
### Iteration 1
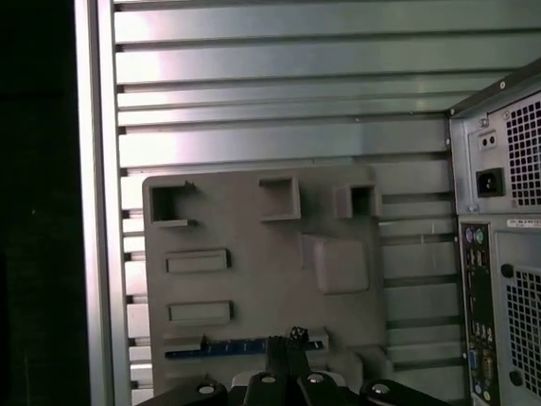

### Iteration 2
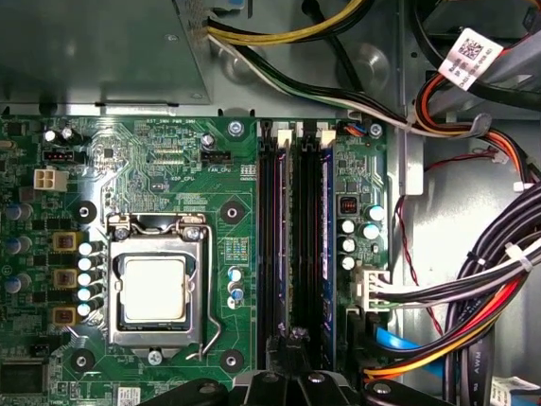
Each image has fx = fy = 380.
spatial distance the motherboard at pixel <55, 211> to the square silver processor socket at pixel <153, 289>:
2.6 in
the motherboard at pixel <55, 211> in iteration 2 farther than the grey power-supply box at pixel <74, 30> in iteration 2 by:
2.6 in
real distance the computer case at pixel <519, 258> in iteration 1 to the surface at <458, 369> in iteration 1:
5.7 in
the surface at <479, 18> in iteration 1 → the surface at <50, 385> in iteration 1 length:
53.3 in
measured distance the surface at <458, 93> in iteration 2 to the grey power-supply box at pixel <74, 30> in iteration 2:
5.9 in
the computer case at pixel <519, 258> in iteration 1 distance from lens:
10.8 in
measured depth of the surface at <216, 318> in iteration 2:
7.5 in
